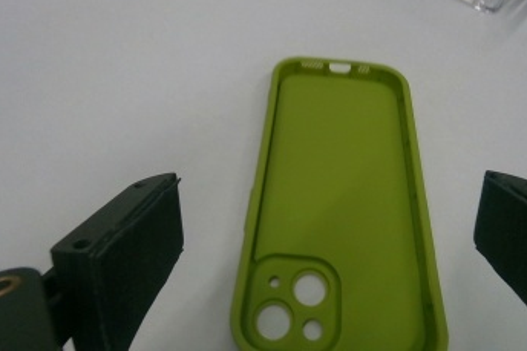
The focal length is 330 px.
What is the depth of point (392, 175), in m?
0.164
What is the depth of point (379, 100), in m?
0.192
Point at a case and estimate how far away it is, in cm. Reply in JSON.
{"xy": [336, 213], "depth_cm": 15.1}
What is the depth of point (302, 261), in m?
0.138
